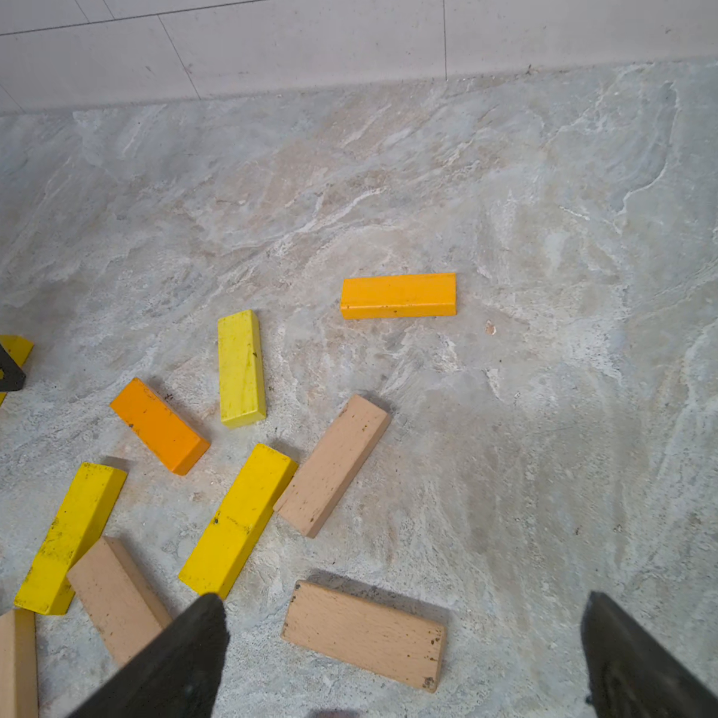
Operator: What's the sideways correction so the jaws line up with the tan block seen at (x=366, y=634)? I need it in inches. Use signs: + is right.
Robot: -0.7
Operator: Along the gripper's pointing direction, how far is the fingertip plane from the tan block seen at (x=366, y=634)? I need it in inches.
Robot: 3.0
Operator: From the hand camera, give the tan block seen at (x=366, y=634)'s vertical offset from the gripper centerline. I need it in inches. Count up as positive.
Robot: -5.0
